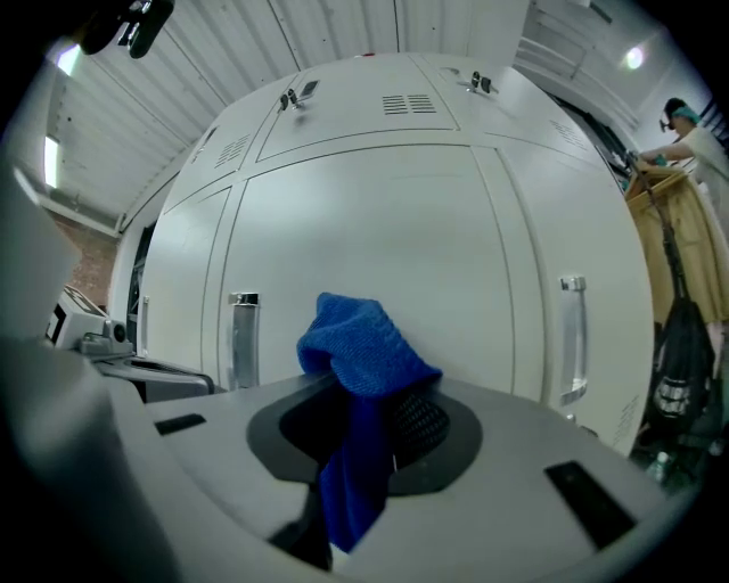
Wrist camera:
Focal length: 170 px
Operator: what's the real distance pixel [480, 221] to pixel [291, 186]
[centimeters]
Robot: 18.4 cm.
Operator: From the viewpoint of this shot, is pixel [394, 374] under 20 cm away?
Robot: Yes.
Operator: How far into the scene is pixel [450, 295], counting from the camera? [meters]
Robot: 0.115 m.
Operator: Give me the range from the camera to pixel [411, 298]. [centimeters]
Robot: 11.9 cm.
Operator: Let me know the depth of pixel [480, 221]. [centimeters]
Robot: 12.0 cm.
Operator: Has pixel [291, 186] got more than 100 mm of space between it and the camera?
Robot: Yes.
